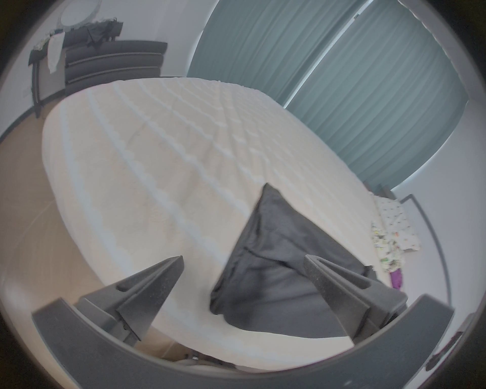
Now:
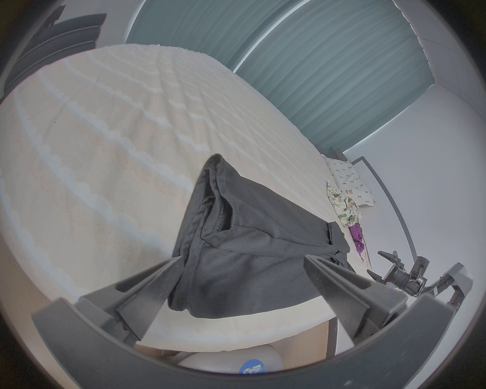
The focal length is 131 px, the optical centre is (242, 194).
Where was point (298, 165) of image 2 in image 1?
[344, 202]
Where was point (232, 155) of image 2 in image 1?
[282, 188]
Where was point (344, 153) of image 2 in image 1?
[392, 190]
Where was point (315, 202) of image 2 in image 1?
[357, 242]
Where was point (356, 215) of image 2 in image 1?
[399, 260]
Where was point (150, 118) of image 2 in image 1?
[218, 148]
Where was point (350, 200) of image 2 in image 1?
[395, 242]
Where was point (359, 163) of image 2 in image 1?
[407, 202]
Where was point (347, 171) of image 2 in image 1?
[395, 210]
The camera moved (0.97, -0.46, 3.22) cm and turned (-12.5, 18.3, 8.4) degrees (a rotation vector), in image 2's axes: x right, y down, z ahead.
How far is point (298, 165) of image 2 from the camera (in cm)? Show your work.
Match in image 1: (344, 202)
Lens distortion: too large to triangulate
Estimated depth ≈ 51.7 cm
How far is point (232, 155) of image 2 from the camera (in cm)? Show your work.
Match in image 1: (282, 188)
Lens distortion: small
Without the rotation = (282, 188) rotated by (12.5, -18.3, -8.4) degrees = (236, 157)
Parallax in x = 236 - 232 = 4 px, too small to triangulate
Estimated depth ≈ 25.0 cm
